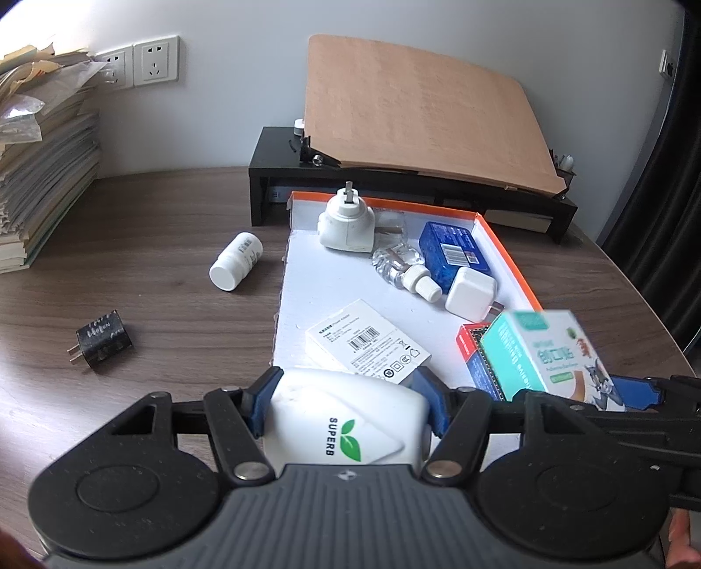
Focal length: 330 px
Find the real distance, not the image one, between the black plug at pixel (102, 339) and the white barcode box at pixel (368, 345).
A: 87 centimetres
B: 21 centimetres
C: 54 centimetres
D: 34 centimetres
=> B
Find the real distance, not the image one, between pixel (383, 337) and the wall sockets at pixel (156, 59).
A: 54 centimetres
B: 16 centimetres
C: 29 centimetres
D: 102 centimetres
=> A
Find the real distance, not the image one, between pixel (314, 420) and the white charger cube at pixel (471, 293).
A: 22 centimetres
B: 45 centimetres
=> A
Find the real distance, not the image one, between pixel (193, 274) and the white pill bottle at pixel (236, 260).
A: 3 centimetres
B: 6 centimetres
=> B
